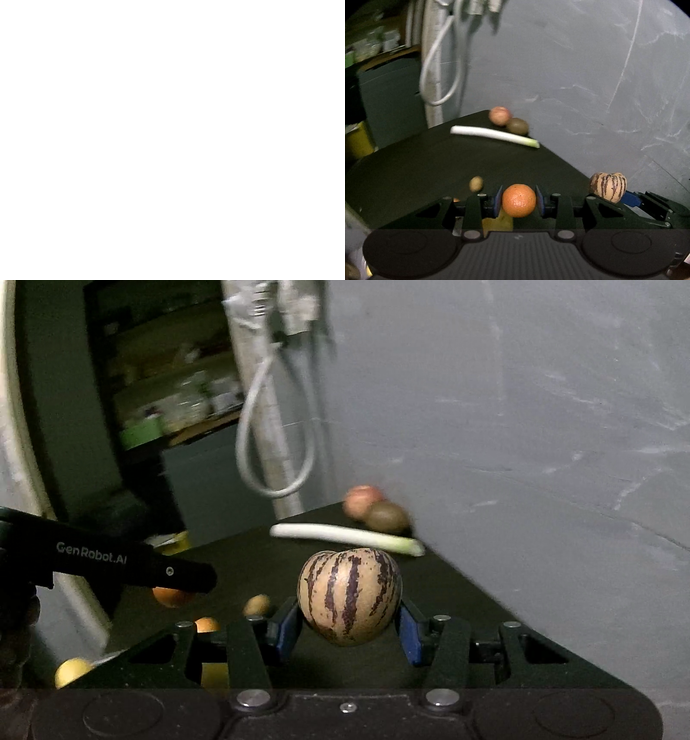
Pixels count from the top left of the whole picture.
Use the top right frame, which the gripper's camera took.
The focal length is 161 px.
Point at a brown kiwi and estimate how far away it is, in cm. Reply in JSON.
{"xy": [517, 126], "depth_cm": 45.1}
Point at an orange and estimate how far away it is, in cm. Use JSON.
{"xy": [518, 200], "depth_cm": 13.2}
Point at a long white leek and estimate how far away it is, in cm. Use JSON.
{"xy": [493, 133], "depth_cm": 43.2}
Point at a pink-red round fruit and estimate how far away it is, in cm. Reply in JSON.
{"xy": [499, 115], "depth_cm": 47.1}
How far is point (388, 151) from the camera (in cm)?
32.0
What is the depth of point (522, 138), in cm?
43.9
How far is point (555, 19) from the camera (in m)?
0.29
